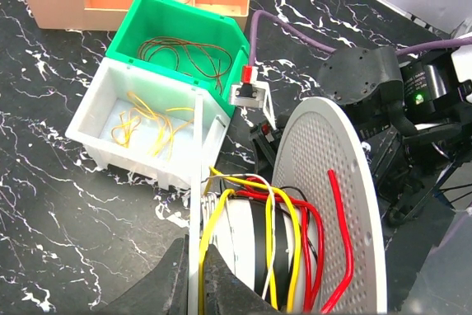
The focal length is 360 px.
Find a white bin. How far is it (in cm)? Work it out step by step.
Position in the image: (121, 78)
Edge pixels: (79, 104), (218, 151)
Size in the image = √((218 - 79)² + (151 - 104)²) = 147 px
Actual size ≈ 18.5 cm
Depth = focal length · actual size / size in the image = 360 · 18.5 / 147 = 45.3 cm
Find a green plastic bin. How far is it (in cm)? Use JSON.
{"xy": [160, 18], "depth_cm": 52.1}
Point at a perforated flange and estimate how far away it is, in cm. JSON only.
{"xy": [320, 144], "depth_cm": 17.3}
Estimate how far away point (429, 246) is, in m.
0.500
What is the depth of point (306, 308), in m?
0.172
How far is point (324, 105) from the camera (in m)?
0.166
